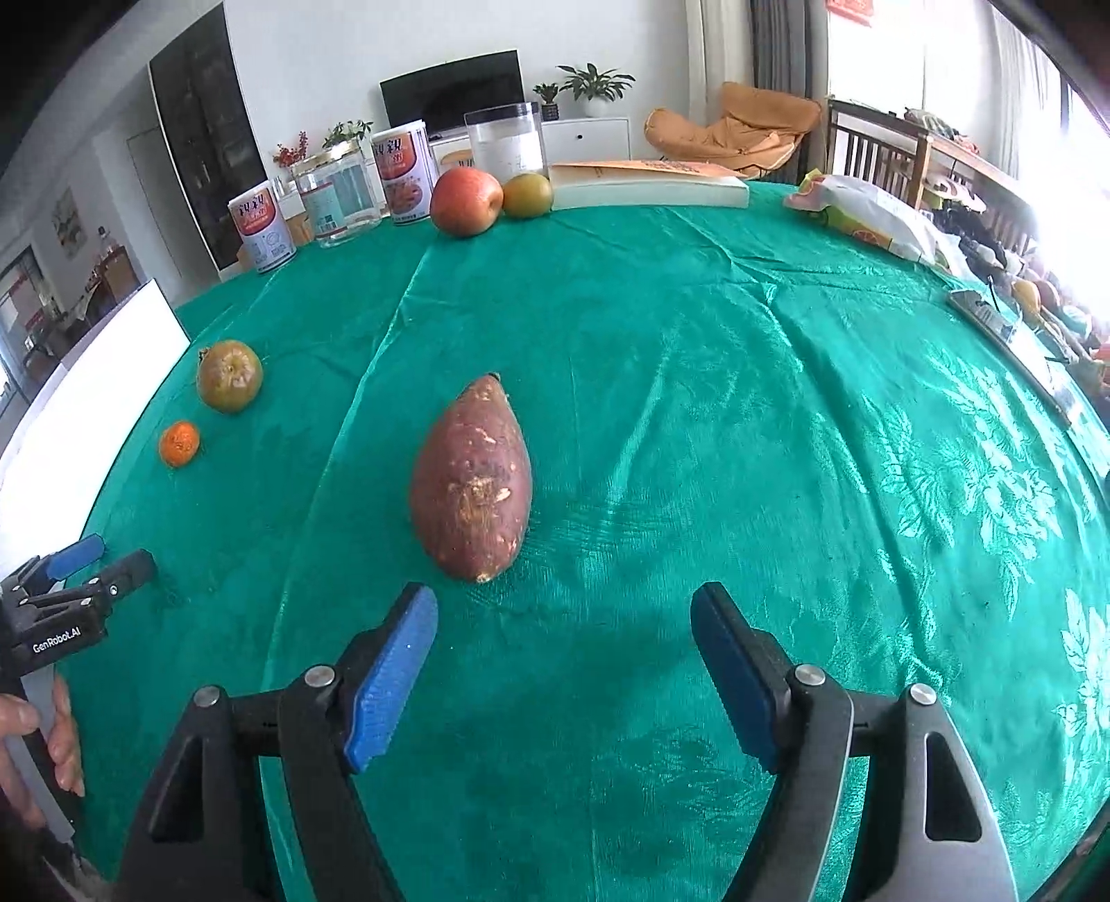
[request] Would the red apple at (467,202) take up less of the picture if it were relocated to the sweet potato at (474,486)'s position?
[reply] No
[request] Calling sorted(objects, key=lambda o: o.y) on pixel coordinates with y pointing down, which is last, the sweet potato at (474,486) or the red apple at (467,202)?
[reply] The sweet potato
